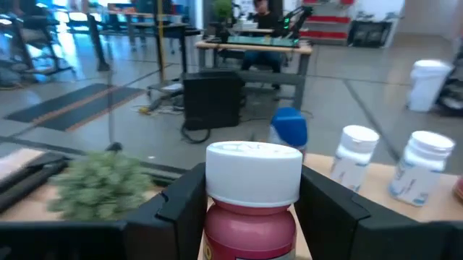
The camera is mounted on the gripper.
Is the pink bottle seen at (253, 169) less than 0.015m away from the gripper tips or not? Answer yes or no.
No.
